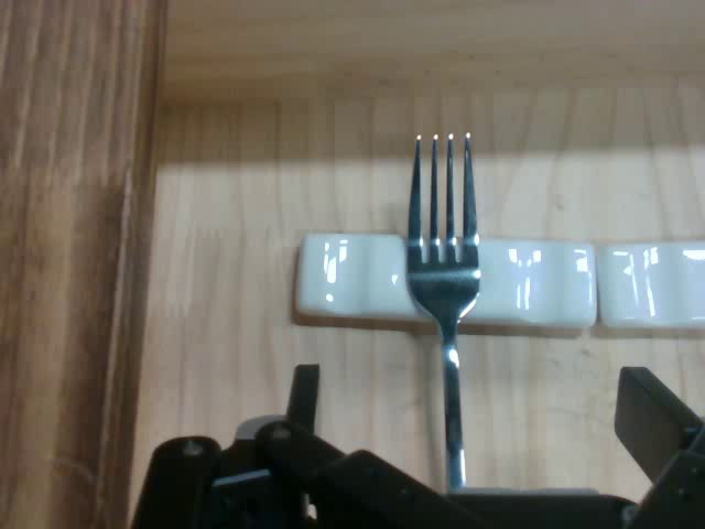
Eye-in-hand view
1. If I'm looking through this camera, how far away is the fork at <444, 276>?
approx. 26 cm
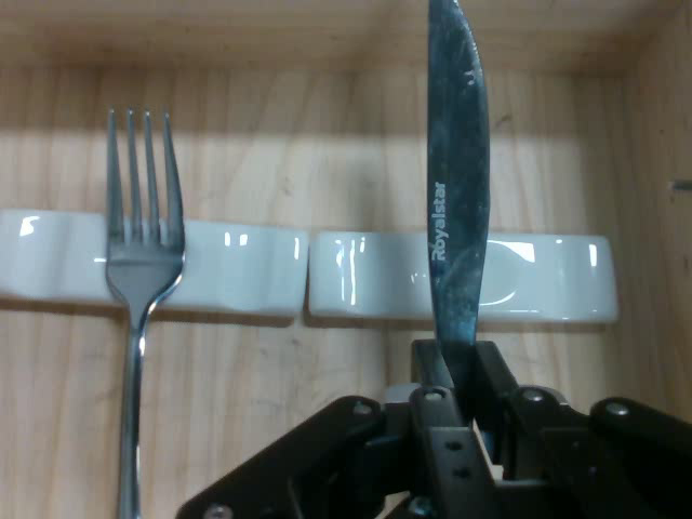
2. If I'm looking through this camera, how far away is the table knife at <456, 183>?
approx. 17 cm
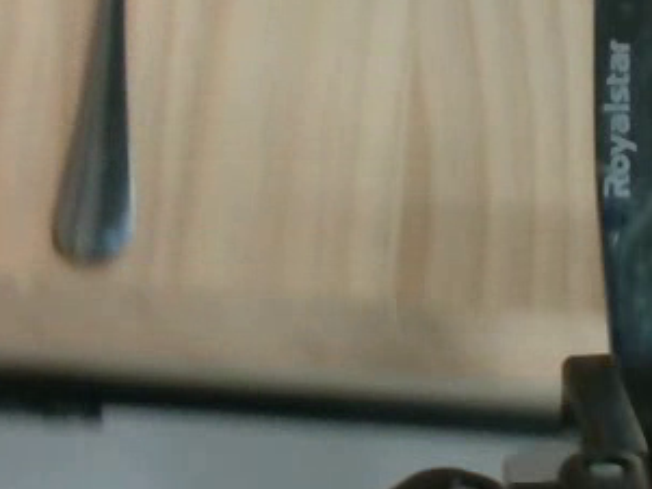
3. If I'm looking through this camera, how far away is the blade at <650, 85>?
approx. 17 cm
